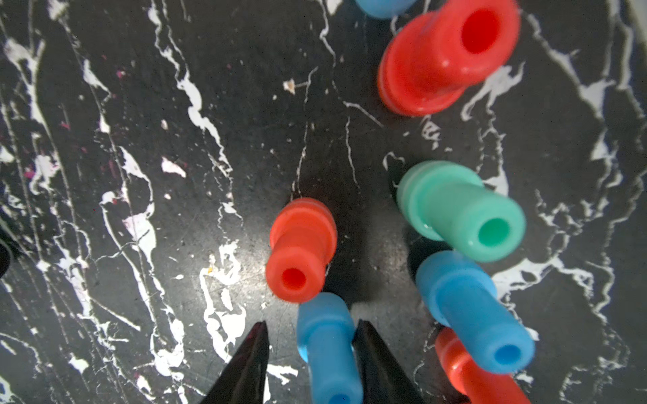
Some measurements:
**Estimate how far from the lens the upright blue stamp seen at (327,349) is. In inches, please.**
Maybe 3.2 inches.

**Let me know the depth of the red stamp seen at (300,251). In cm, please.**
I'd estimate 6.5 centimeters.

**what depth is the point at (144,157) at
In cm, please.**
Around 9.7 centimeters.

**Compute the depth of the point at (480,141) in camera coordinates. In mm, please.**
I'd say 87 millimeters.

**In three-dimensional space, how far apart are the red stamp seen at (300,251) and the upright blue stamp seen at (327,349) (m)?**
Roughly 0.040 meters in a straight line.

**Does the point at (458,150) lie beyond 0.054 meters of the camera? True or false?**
True

